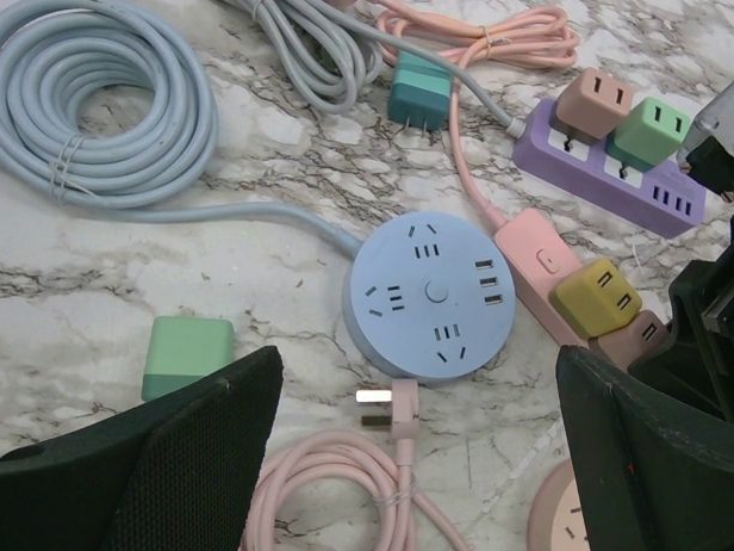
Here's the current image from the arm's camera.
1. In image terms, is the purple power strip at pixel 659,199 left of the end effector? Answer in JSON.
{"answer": false}
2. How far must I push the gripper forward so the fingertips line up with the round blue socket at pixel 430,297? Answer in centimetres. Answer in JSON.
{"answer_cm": 12.1}
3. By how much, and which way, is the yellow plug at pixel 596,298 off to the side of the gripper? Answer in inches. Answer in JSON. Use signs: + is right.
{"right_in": 3.9}
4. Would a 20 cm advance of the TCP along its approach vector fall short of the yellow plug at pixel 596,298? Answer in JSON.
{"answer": false}
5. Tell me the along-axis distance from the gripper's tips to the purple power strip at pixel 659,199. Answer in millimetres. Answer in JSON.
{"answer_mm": 229}
